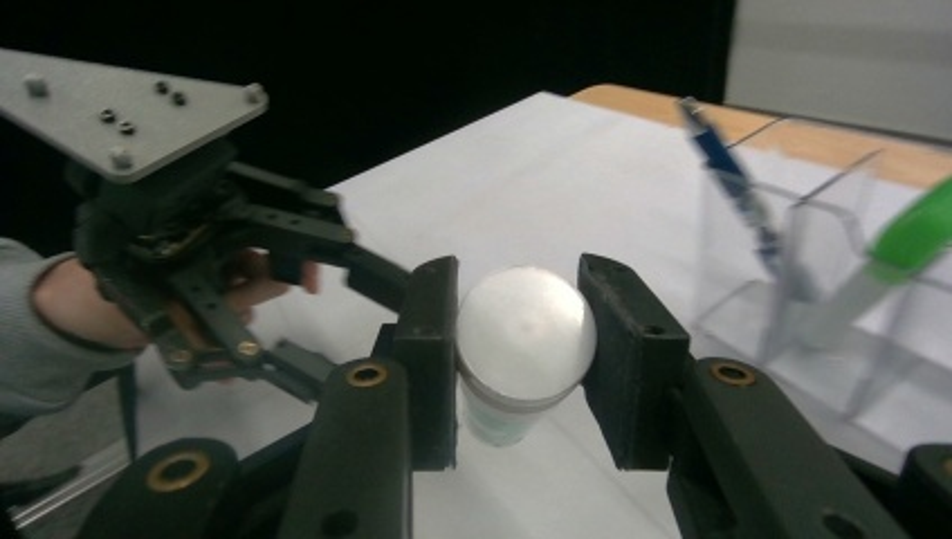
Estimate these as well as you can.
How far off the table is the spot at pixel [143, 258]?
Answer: 13.1 cm
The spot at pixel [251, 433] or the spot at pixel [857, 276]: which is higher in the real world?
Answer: the spot at pixel [857, 276]
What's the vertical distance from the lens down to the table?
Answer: 21.4 cm
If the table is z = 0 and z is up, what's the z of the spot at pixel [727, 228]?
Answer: 7.3 cm
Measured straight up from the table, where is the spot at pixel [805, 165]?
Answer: 8.1 cm
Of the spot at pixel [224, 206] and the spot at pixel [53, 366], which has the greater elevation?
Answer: the spot at pixel [224, 206]
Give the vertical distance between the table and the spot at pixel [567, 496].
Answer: 0.0 cm
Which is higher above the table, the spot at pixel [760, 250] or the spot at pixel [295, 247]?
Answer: the spot at pixel [295, 247]
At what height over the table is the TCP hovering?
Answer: 14.0 cm
